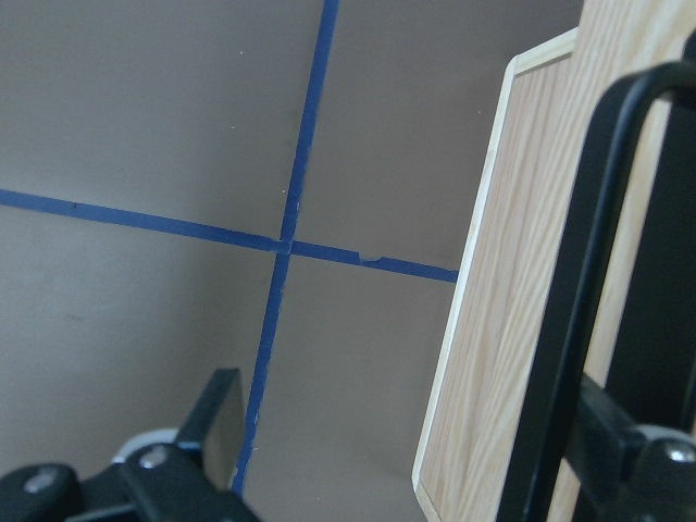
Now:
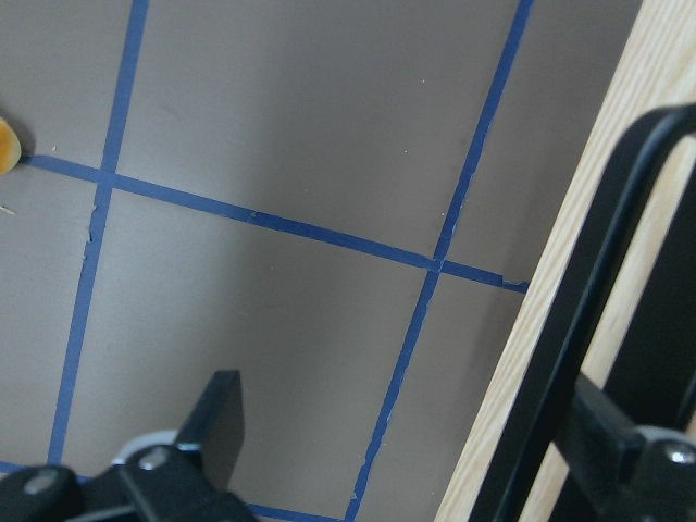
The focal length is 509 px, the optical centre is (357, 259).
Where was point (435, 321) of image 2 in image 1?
[292, 308]
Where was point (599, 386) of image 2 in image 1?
moved
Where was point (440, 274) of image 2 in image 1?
[291, 256]
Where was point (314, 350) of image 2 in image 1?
[162, 352]
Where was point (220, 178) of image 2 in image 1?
[30, 170]
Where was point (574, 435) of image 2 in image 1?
on the gripper
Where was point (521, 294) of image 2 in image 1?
[384, 271]
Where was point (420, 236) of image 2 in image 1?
[261, 216]
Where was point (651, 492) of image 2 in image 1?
on the gripper
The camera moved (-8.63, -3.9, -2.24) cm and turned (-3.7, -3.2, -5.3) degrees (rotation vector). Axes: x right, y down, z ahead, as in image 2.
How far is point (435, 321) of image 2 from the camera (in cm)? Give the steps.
Same point in image 1: (292, 308)
Lens distortion: small
With the camera's turn undone = (292, 308) rotated by (3.7, 3.2, 5.3) degrees = (318, 270)
Parallax in x = 318 - 435 = -117 px
Pixels from centre = 318 - 357 = -39 px
Depth = (focal length * move right - pixels from centre * move ahead) / parallax = (509 * (-8.63) - (-39) * (-2.24)) / (-117) = (-4392.67 - 87.36) / (-117) = -4480.03 / (-117) = 38.3 cm
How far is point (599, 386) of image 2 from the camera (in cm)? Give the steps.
Same point in image 1: it moved, so can't triangulate
Estimated depth ~ 16.4 cm
